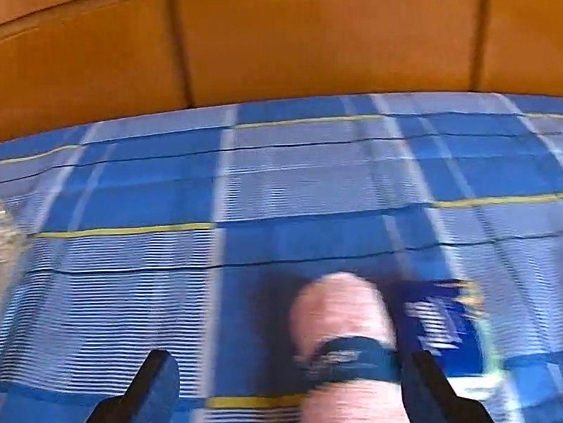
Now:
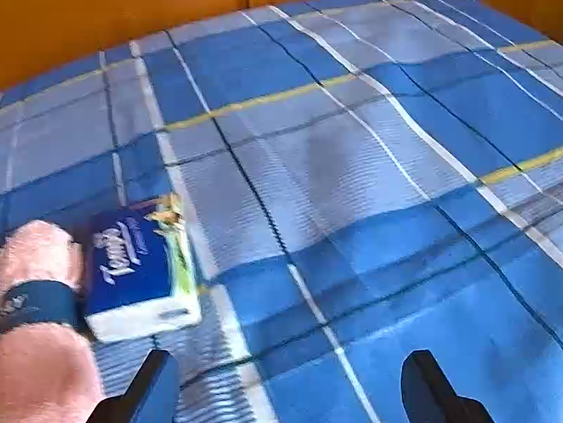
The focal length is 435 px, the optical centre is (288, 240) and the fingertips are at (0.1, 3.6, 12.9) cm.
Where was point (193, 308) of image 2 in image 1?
[491, 387]
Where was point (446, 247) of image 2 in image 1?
out of view
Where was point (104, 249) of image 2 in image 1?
[419, 320]
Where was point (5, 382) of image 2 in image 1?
out of view
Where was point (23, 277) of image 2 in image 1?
[352, 331]
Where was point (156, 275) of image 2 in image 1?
[471, 355]
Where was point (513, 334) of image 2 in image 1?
out of view
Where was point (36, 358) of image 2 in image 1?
[377, 414]
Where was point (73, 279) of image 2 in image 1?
[392, 342]
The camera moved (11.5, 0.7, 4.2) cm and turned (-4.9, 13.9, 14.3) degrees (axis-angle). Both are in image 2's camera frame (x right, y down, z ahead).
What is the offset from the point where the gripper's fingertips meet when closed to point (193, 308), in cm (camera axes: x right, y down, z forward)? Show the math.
In image 1: (491, 387)
Lens distortion: too large to triangulate
Estimated depth ~ 19.5 cm
Right of the camera ~ -4.4 cm
Down from the camera ~ 3.1 cm
From the fingertips = (right, down, depth) - fingertips = (-4.4, 3.1, 19.5) - (0.1, 3.6, 12.9) = (-4.5, -0.5, 6.6) cm
Between the fingers? no
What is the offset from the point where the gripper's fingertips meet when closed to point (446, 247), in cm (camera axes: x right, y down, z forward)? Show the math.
In image 1: out of view, so can't triangulate
Estimated depth ~ 22.3 cm
Right of the camera ~ 8.5 cm
Down from the camera ~ 0.4 cm
From the fingertips = (right, down, depth) - fingertips = (8.5, 0.4, 22.3) - (0.1, 3.6, 12.9) = (8.4, -3.2, 9.4) cm
Between the fingers? no
